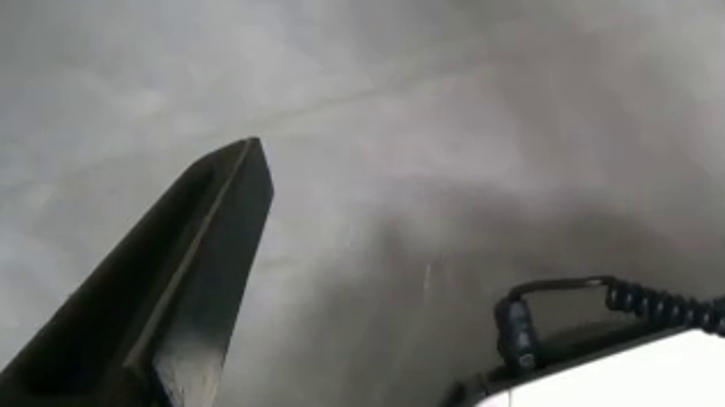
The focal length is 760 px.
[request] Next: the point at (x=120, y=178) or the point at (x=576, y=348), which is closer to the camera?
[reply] It's the point at (x=576, y=348).
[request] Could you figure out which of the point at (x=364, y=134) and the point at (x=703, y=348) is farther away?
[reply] I think the point at (x=364, y=134).
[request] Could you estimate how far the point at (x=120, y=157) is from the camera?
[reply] Close to 737 millimetres.
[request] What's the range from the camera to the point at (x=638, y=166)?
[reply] The point at (x=638, y=166) sits about 702 millimetres away.
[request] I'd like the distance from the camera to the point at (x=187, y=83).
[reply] The camera is 731 millimetres from the point at (x=187, y=83).
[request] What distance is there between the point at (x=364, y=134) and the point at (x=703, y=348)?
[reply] Best guess: 380 millimetres.
